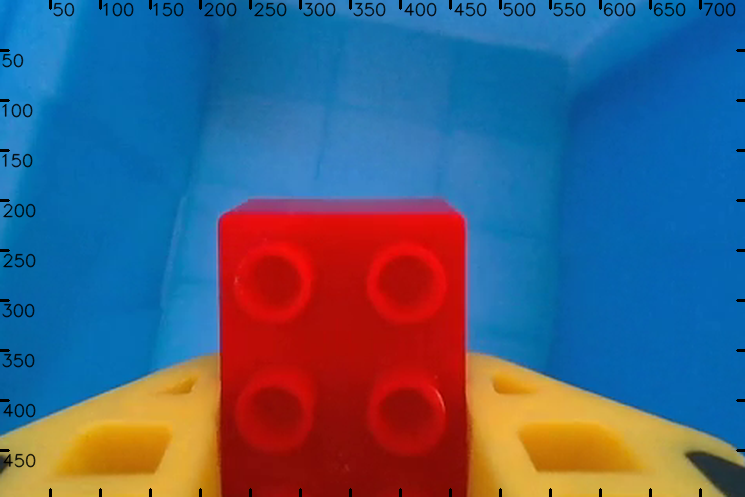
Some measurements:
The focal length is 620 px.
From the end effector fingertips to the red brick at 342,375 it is 2 centimeters.
